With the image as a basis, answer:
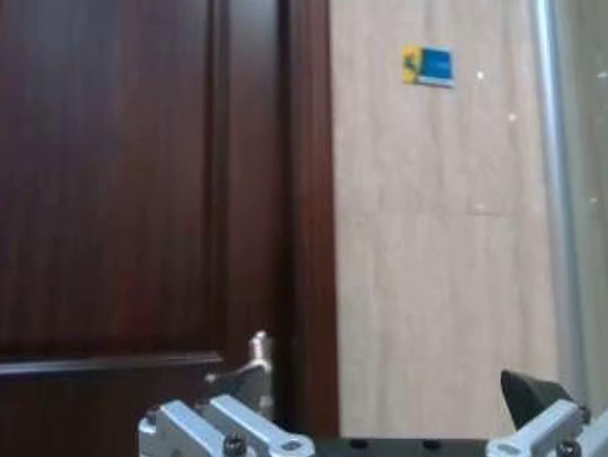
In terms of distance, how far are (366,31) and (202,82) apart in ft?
1.123

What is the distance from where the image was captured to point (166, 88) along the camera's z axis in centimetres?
101.0

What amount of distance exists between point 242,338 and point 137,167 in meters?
0.313

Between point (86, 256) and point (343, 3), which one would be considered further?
point (343, 3)

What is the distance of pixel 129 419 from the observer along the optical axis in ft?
3.001

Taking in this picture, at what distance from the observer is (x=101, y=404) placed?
911 mm

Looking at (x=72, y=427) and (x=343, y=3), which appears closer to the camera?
(x=72, y=427)

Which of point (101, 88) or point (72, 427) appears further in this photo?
point (101, 88)

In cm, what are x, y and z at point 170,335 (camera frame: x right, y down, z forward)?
(-24.1, 14.5, 95.0)

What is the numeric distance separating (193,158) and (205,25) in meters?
0.215

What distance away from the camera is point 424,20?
3.452 feet

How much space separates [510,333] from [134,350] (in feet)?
2.399

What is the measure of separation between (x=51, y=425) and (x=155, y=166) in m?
0.378

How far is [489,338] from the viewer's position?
0.980 m

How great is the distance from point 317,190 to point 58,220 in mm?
462

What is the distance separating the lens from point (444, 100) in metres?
1.036

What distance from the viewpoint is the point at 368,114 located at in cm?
99.3

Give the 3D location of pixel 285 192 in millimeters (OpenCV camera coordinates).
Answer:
(-33, -56, 1004)

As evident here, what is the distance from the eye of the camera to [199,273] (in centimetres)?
97.5

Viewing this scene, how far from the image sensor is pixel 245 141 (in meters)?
1.028

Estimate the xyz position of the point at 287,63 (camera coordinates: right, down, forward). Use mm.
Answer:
(-31, -253, 1021)
